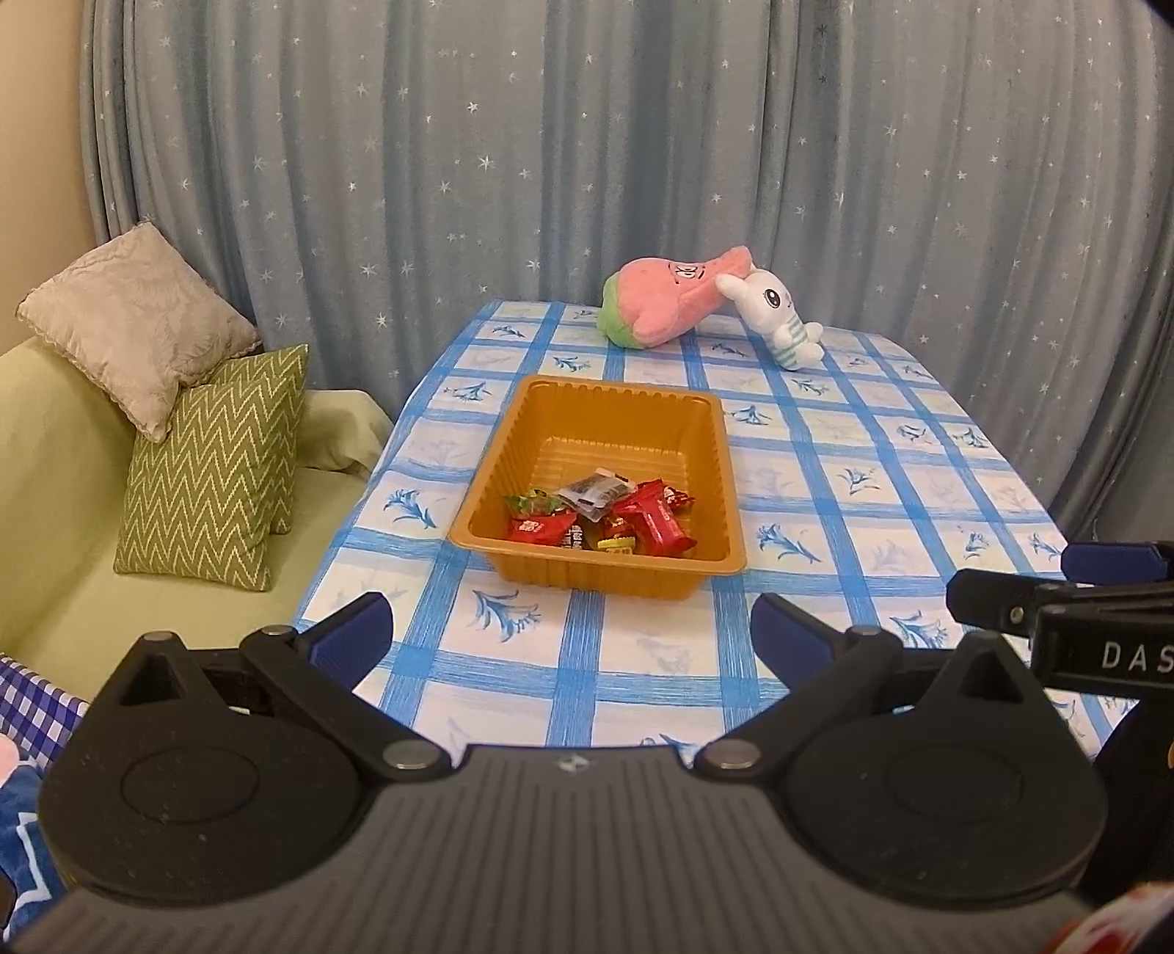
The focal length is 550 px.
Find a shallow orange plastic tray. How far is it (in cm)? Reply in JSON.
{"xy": [514, 441], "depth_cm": 51.1}
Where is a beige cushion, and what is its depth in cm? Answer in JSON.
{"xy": [133, 323], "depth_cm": 76.8}
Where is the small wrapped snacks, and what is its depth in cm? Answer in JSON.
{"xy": [610, 518], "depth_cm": 47.1}
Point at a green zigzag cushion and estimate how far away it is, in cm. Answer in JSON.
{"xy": [213, 470], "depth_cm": 79.6}
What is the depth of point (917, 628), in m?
0.38
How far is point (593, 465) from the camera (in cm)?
57.0
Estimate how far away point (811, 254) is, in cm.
90.0
